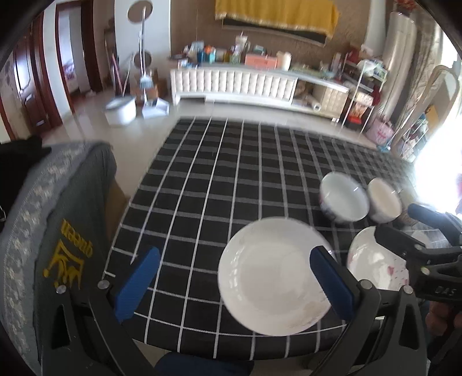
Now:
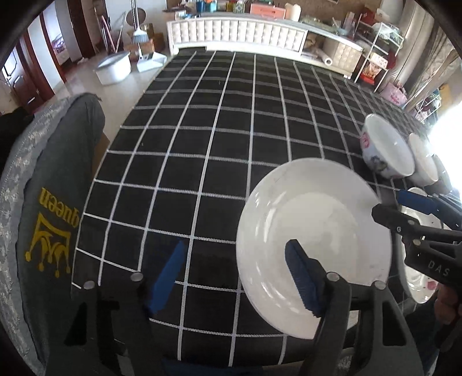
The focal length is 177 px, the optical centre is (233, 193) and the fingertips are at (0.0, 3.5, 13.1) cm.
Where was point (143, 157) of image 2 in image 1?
[157, 213]
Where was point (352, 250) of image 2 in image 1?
[301, 281]
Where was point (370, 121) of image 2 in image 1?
[326, 181]
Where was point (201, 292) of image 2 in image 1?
[196, 304]
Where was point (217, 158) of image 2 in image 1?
[209, 218]
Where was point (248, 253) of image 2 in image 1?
[225, 280]
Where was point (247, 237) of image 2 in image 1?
[225, 270]
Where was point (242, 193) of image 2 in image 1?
[225, 241]
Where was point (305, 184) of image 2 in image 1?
[266, 236]
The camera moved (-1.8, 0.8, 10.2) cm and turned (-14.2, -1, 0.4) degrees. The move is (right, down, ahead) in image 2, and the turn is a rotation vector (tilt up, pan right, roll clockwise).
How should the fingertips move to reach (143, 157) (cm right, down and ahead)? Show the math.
Match in image 1: (157, 213)
Lens distortion: too large to triangulate
Estimated depth ≈ 20.3 cm
Right of the camera ≈ -11.4 cm
Down from the camera ≈ -4.6 cm
Offset = (right, down, depth) - fingertips = (-11.4, -4.6, 20.3) - (0.0, 3.5, 13.1) = (-11.4, -8.1, 7.2) cm
Is that point where the fingertips would close? no
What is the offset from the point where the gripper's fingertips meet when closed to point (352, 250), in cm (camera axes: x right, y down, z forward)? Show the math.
Match in image 1: (301, 281)
Lens distortion: too large to triangulate
Estimated depth ≈ 15.9 cm
Right of the camera ≈ 13.5 cm
Down from the camera ≈ 6.4 cm
Offset = (right, down, depth) - fingertips = (13.5, 6.4, 15.9) - (0.0, 3.5, 13.1) = (13.5, 2.9, 2.8) cm
Is that point where the fingertips would close? no
